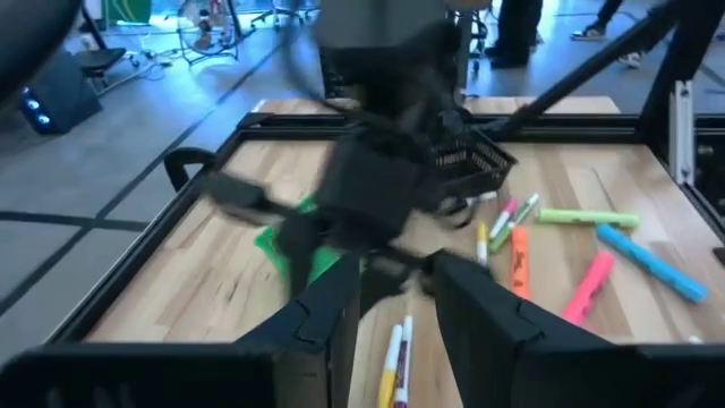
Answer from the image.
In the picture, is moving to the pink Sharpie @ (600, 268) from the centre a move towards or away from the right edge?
towards

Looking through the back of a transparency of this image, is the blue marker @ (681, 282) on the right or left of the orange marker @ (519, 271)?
left

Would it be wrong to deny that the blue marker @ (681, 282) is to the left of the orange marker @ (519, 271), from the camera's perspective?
no

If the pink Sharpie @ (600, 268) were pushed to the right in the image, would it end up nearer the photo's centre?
no

